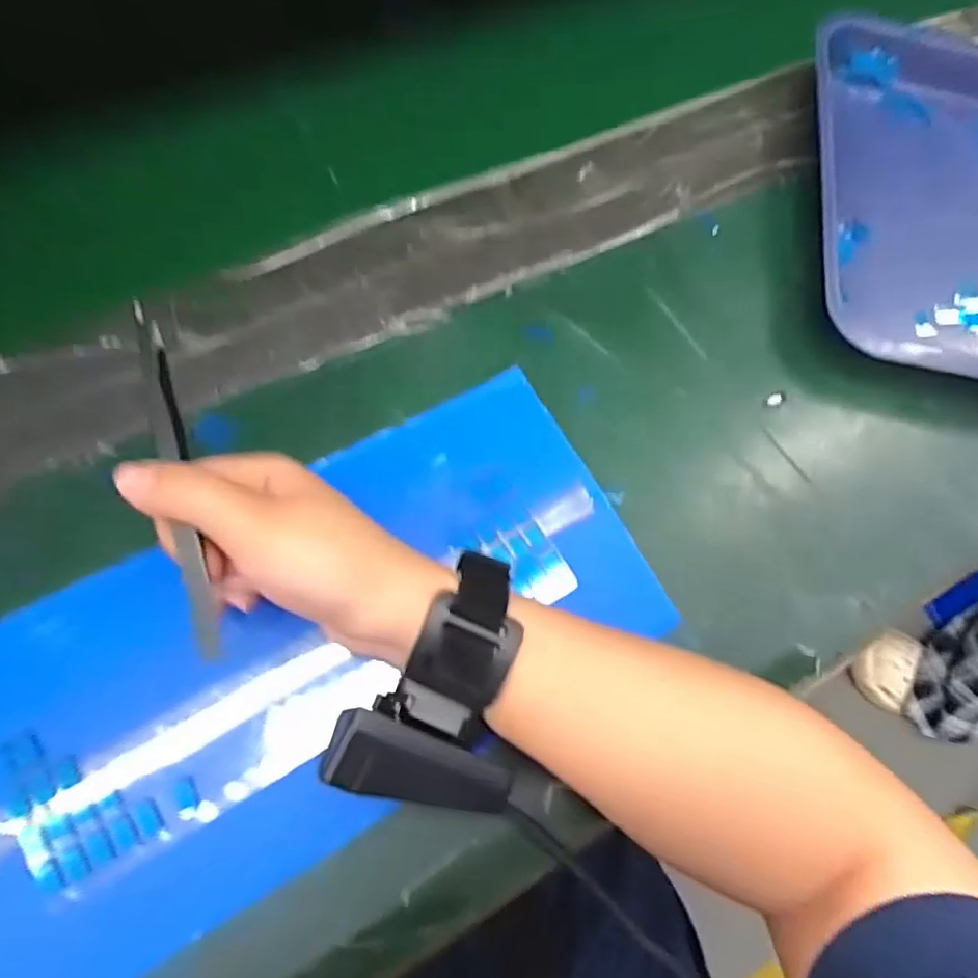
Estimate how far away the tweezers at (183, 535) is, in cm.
23.6
